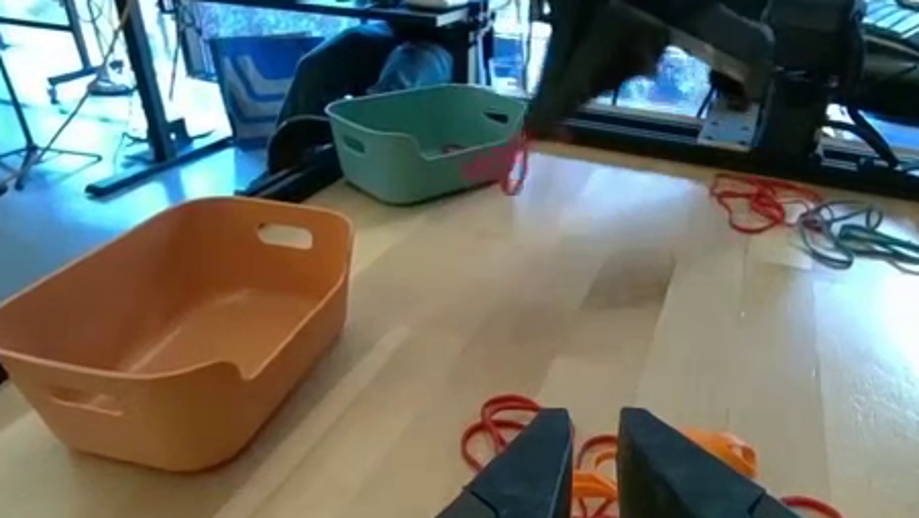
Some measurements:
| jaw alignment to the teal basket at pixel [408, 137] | Left: 100mm, up: 19mm. |
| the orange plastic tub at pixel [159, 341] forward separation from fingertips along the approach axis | 215mm. |
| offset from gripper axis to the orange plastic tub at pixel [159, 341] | Left: 200mm, down: 67mm. |
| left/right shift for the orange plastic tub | Left: 200mm. |
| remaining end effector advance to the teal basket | 399mm. |
